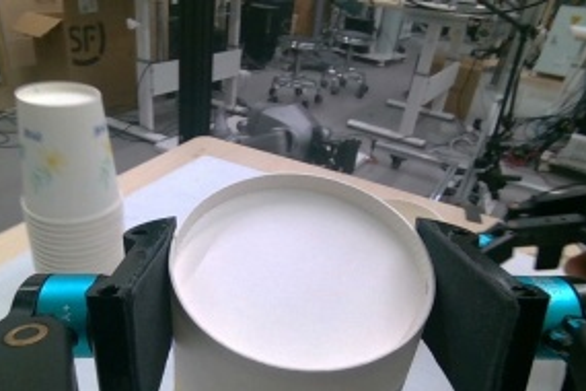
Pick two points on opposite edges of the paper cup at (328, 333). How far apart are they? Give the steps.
Physical span ≈ 4.7 cm
Edge pixels: (173, 333), (420, 333)
Span in pixels = 420 − 173 = 247 px
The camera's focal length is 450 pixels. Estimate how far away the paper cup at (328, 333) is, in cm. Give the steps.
Distance from the camera = focal length × physical span / span in pixels = 450 × 4.7 / 247 = 8.6 cm
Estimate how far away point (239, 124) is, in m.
2.416
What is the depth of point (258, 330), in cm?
8.1
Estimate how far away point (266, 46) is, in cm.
364.1
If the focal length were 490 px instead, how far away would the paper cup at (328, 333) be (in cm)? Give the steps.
Distance from the camera = focal length × physical span / span in pixels = 490 × 4.7 / 247 = 9.3 cm
